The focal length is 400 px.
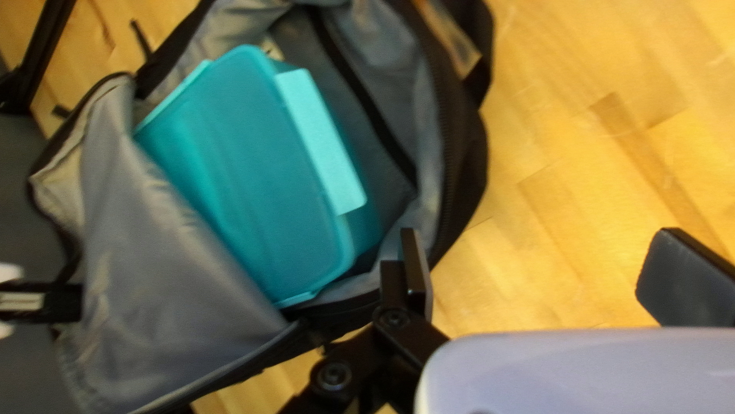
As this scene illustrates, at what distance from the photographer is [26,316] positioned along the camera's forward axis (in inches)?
10.81

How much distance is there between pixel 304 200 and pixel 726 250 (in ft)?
0.886

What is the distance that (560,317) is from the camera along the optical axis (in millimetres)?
309

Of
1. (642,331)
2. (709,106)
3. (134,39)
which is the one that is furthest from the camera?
(134,39)

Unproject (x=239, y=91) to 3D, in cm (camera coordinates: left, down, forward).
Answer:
(8.6, -8.4, 27.4)

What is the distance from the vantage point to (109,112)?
0.304m

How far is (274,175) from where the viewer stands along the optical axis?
276 millimetres

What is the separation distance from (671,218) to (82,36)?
66.2 cm

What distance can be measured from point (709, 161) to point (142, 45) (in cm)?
54.0

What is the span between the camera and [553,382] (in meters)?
0.070

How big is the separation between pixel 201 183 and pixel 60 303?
14.2 cm

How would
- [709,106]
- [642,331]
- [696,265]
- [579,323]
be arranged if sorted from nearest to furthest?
1. [642,331]
2. [696,265]
3. [709,106]
4. [579,323]

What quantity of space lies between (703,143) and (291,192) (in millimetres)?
261

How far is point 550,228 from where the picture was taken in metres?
0.299

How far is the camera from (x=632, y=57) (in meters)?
0.255

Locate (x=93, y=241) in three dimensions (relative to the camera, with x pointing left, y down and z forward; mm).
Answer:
(215, 21, 318)

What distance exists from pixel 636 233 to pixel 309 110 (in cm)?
23.6

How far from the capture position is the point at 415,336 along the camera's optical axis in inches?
3.90

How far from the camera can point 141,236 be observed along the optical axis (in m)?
0.304

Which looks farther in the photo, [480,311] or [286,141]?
[480,311]

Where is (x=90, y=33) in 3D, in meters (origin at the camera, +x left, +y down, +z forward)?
(0.348, -0.229, 0.509)

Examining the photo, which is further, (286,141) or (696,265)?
(286,141)
